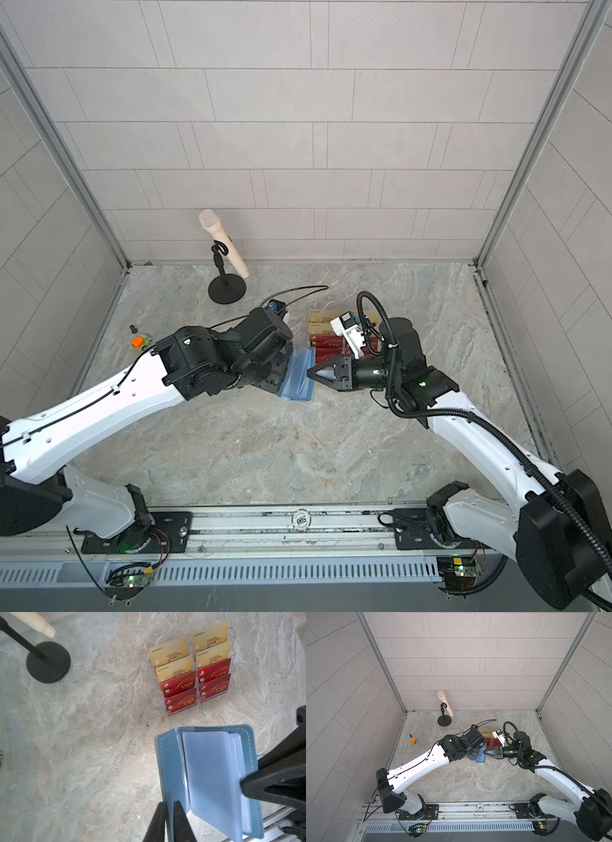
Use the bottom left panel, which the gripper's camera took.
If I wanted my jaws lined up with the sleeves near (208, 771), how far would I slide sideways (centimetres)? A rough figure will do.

About 4 centimeters to the right, I think.

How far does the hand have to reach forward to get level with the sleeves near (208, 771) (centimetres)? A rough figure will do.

3 centimeters forward.

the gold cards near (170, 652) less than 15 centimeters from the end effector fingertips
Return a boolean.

False

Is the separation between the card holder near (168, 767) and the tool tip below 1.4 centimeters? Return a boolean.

False

